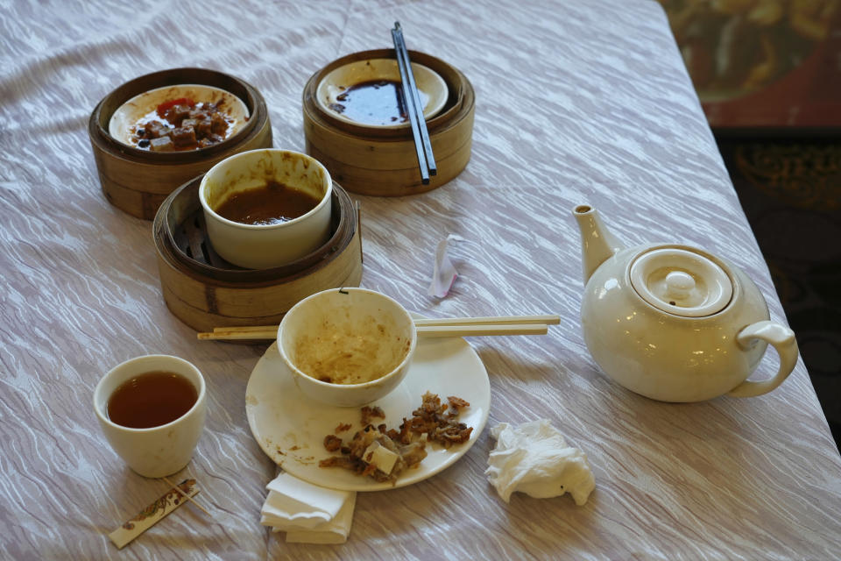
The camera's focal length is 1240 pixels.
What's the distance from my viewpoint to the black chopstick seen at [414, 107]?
100.5 cm
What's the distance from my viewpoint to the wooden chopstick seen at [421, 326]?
86.8 cm
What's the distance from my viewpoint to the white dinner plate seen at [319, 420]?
81.6 cm
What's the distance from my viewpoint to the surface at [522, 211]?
100.8 cm
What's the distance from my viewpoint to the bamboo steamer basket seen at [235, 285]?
86.1 cm
